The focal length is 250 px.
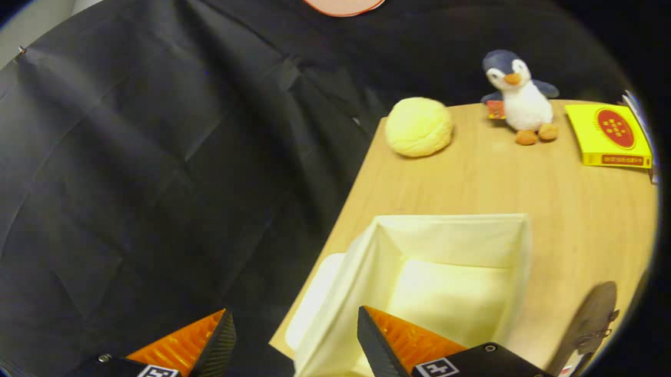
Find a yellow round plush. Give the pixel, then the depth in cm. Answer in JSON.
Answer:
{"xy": [419, 127], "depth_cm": 50.9}

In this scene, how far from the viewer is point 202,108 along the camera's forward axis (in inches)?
25.10

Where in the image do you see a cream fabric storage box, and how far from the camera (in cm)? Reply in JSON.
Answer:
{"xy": [444, 261], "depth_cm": 35.2}

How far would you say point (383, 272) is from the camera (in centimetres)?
33.5

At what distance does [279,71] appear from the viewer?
2.575 feet

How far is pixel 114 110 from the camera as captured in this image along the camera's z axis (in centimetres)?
44.6

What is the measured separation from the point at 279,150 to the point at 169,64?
0.508m

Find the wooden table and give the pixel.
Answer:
(529, 176)

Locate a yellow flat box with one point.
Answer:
(608,135)

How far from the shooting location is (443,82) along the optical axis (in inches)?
26.58

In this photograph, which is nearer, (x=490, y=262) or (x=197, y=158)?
(x=490, y=262)

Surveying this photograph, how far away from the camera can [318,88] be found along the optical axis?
0.874 metres

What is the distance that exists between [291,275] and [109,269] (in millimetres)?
643

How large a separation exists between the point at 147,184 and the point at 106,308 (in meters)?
0.442

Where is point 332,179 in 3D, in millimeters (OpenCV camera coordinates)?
(-11, -43, 1027)

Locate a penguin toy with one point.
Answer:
(519, 99)

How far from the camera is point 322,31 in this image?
0.693m

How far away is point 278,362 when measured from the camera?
2.649ft

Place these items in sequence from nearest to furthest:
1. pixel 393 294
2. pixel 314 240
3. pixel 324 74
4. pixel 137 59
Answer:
pixel 393 294
pixel 137 59
pixel 324 74
pixel 314 240

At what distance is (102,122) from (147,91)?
16.1 cm

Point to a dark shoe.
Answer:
(589, 323)

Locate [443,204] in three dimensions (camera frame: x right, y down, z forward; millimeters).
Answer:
(221, 32, 479)

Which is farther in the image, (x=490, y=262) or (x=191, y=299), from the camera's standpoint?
(x=191, y=299)
